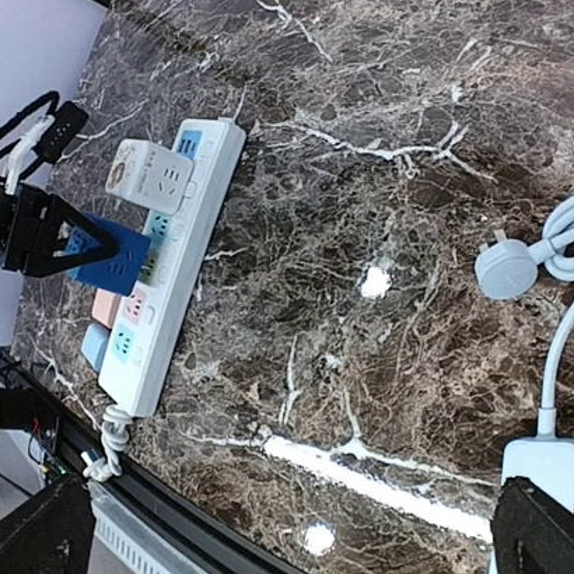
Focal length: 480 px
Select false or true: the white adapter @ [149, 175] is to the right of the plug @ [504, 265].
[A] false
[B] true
[A] false
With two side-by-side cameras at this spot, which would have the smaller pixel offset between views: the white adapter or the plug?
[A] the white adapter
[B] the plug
[A] the white adapter
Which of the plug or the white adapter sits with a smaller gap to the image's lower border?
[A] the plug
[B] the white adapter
[A] the plug
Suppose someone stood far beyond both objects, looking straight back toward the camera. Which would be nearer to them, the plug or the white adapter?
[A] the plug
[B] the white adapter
[B] the white adapter
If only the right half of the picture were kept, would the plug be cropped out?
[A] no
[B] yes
[A] no
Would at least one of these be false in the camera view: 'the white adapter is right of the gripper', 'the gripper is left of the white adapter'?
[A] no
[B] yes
[B] yes
